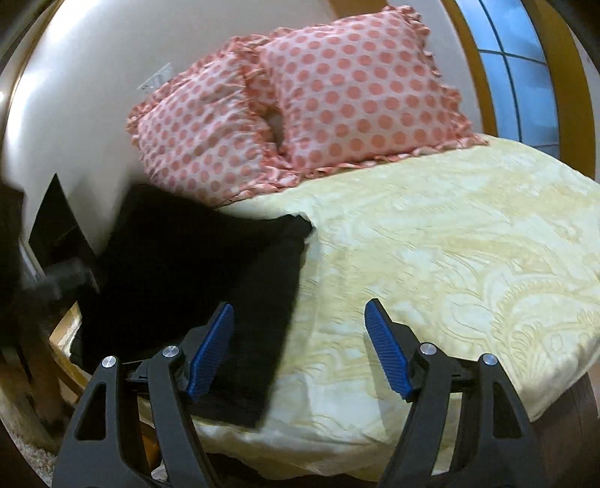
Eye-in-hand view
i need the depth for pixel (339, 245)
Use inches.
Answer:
About 8.8 in.
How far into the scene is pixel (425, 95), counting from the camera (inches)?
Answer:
I'd say 13.4 in.
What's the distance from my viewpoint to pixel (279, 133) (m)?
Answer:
Close to 0.560 m.
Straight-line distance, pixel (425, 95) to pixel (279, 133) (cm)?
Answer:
Straight line: 37.6 cm.
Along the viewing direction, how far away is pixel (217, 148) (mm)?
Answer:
It's about 507 mm away.
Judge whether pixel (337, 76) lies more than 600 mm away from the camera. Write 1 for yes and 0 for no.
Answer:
0
